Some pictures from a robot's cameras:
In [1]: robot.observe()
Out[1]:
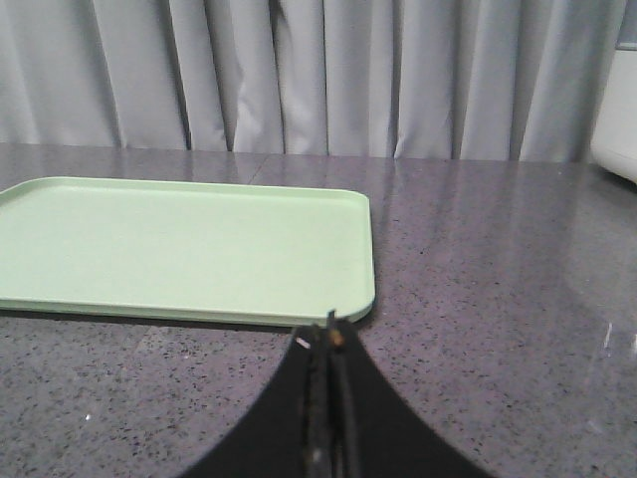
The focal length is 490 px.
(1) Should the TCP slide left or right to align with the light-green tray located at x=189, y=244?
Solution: left
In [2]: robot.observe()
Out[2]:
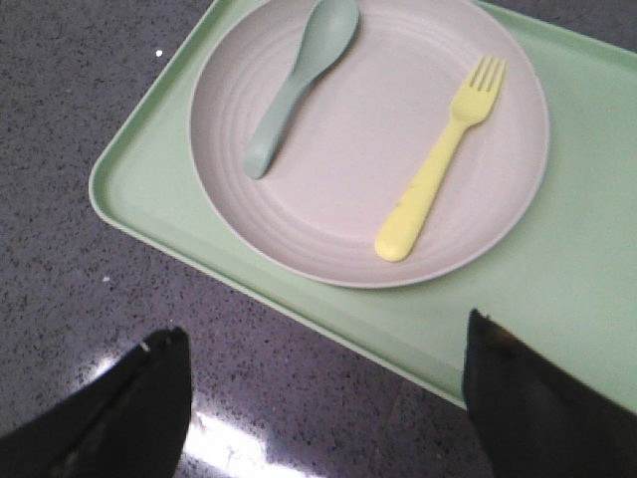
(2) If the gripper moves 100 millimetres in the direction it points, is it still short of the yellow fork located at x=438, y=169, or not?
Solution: yes
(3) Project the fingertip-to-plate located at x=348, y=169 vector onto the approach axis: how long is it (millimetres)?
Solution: 223 millimetres
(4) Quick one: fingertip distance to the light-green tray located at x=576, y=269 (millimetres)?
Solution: 238 millimetres
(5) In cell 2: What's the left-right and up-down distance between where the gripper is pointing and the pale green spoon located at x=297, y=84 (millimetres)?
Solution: 17 millimetres left / 44 millimetres up
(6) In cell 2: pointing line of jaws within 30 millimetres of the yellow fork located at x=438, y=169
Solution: no
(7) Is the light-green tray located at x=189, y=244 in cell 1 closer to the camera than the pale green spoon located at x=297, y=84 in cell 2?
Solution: no
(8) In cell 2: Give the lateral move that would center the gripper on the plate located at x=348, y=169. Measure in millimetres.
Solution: 18 millimetres right
